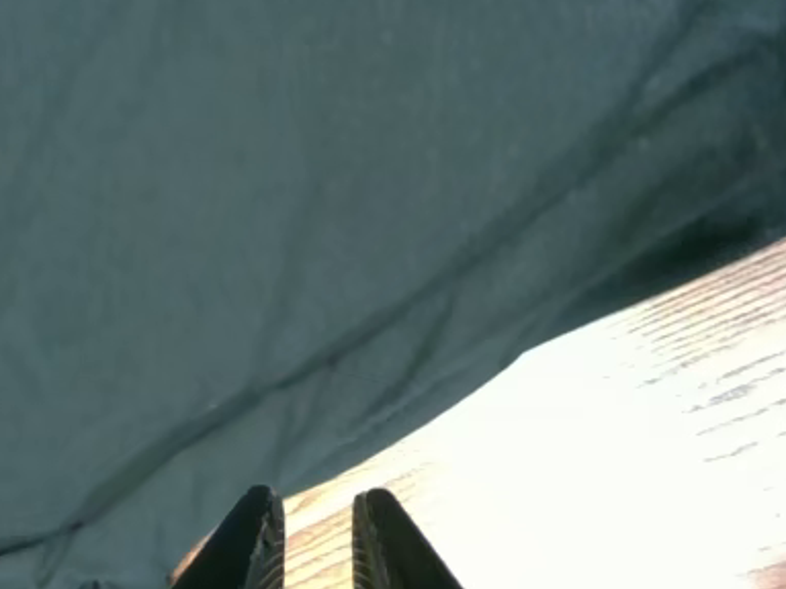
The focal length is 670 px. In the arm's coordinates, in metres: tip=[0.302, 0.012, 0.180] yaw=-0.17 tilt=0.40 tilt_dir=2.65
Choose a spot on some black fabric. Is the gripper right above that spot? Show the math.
Black fabric: at (164, 183)
Going straight down, the gripper lands at: (495, 235)
Offset right in the image ≈ -0.155 m
Offset up in the image ≈ 0.010 m
Image right, in the arm's axes = (cos(yaw), sin(yaw)) = (cos(-0.17), sin(-0.17)) = (0.986, -0.169)
Image up, in the arm's axes = (-sin(yaw), cos(yaw)) = (0.169, 0.986)
Move = offset right * image right + offset up * image up = -0.155 * (0.986, -0.169) + 0.010 * (0.169, 0.986) = (-0.151, 0.036) m
New position = tip + move = (0.302, 0.012) + (-0.151, 0.036) = (0.151, 0.048) m
Length of the move = sqrt((-0.151)^2 + 0.036^2) = 0.155 m
Lined up (within 0.02 m)? 0.155 >= 0.02, so no
